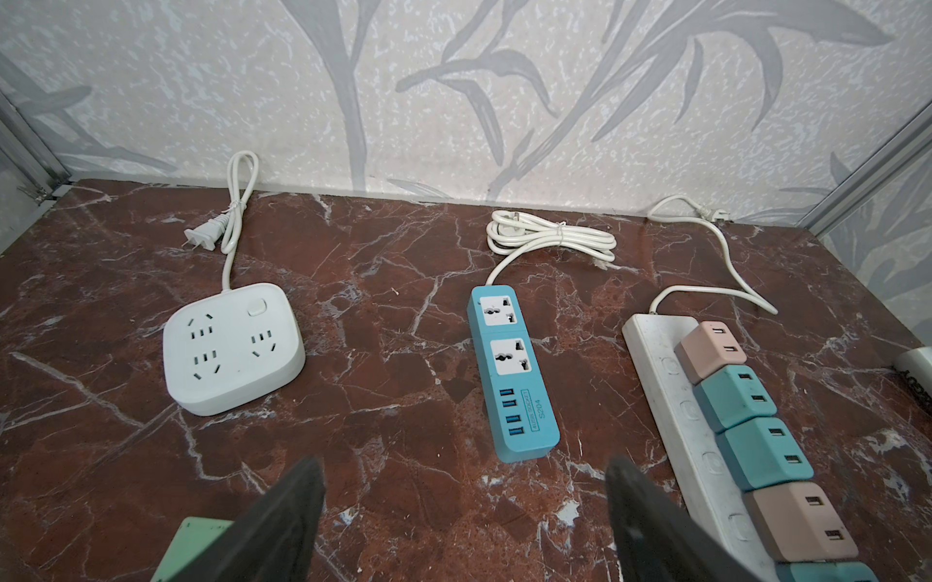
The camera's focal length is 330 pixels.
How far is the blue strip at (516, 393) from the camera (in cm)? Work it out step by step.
Physical size ≈ 16.1 cm
Opposite edges: (492, 286), (531, 459)
Size in the image = √((531 − 492)² + (459 − 286)²) = 177 px
Distance = focal length × physical size ÷ size in the image = 330 × 16.1 ÷ 177 = 30.0 cm
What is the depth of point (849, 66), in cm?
42.6
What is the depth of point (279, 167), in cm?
46.5
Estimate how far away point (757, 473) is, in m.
0.25
